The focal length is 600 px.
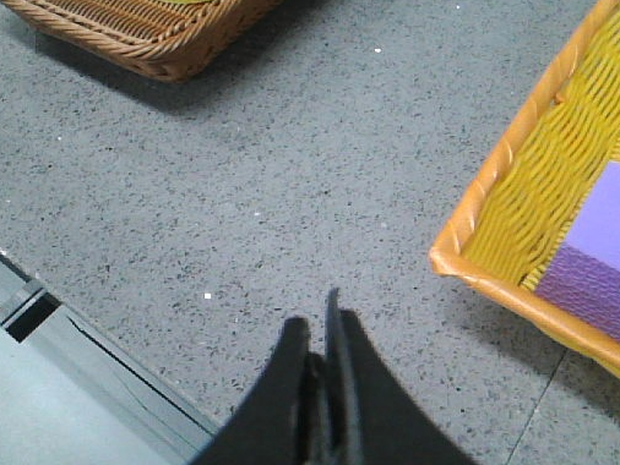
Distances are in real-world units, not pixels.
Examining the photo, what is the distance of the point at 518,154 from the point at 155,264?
0.714 feet

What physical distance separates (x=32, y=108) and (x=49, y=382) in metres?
0.917

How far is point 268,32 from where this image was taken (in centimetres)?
49.1

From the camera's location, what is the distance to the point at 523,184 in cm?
31.8

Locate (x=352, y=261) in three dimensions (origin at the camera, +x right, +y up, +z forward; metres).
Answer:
(0.025, -0.017, 0.357)

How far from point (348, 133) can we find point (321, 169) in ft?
0.121

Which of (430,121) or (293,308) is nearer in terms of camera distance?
(293,308)

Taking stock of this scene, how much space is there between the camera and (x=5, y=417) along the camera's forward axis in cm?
120.1

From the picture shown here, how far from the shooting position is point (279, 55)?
47.3 centimetres

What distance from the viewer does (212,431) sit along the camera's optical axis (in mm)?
307

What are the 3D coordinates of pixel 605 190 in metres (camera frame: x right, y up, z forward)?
(0.138, 0.020, 0.282)

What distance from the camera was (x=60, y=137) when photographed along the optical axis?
0.438 m

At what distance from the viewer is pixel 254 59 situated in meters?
0.472

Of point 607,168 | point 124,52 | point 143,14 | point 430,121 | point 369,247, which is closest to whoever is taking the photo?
point 607,168

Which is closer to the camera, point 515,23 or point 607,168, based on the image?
point 607,168

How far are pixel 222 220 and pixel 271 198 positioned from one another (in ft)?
0.113

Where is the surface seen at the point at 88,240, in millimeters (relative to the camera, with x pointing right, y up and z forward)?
(-139, -5, 381)

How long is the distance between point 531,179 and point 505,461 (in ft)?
0.464

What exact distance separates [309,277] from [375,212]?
0.200 feet

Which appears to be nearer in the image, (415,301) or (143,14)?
(415,301)

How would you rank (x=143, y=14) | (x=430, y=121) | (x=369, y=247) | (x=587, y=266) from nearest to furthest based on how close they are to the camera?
(x=587, y=266) → (x=369, y=247) → (x=430, y=121) → (x=143, y=14)

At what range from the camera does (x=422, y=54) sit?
46.2cm

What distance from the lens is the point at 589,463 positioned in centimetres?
28.4
